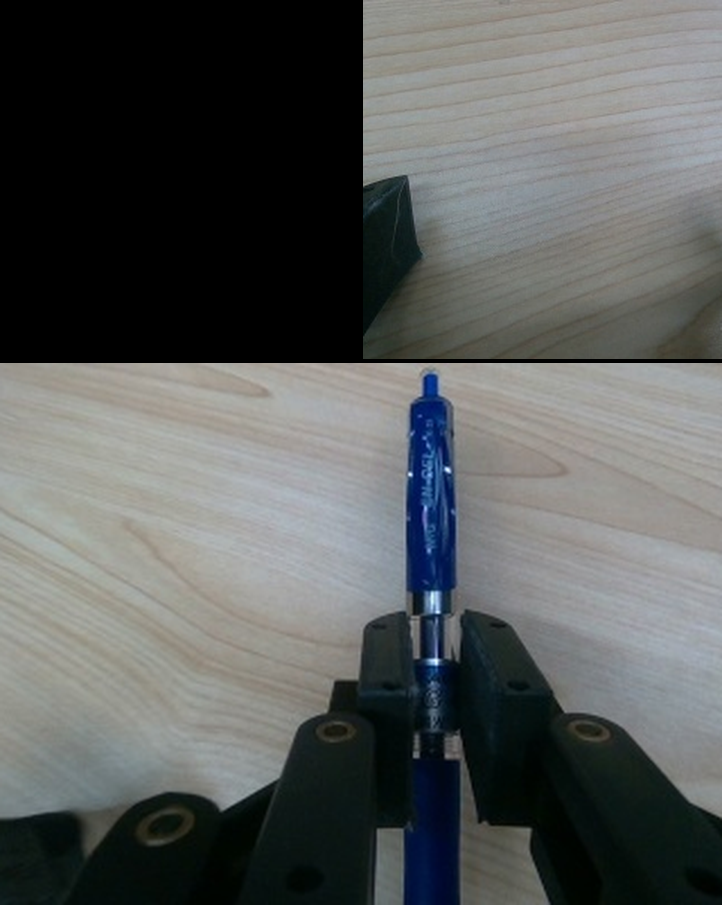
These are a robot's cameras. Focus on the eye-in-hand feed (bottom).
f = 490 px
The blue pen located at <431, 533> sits 0.098 meters from the camera.
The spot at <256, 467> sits 0.157 meters from the camera.
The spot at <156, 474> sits 0.162 meters from the camera.
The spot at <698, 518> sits 0.130 meters from the camera.
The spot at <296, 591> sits 0.144 meters from the camera.
